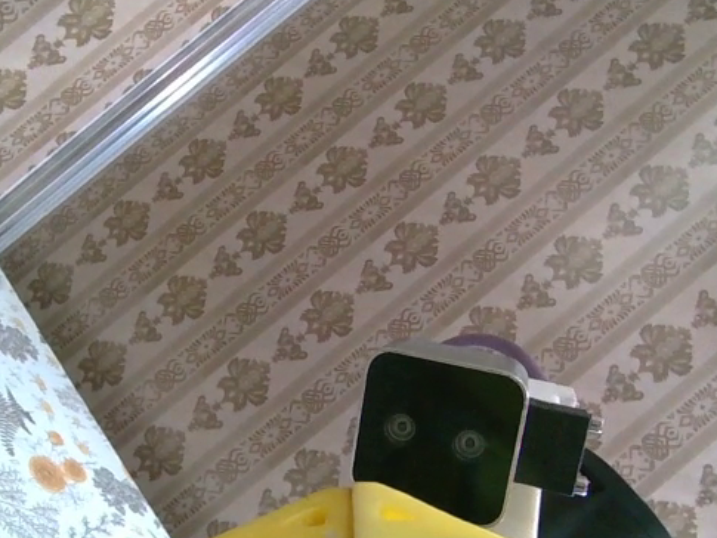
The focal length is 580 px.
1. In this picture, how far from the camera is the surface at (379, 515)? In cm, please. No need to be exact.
roughly 8 cm
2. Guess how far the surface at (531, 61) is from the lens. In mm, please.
roughly 769 mm
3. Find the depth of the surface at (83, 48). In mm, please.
roughly 702 mm
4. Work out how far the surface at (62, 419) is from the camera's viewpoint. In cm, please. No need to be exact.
roughly 59 cm
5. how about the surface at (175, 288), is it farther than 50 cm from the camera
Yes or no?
yes
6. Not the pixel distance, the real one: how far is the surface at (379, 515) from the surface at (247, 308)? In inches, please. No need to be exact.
roughly 26 in
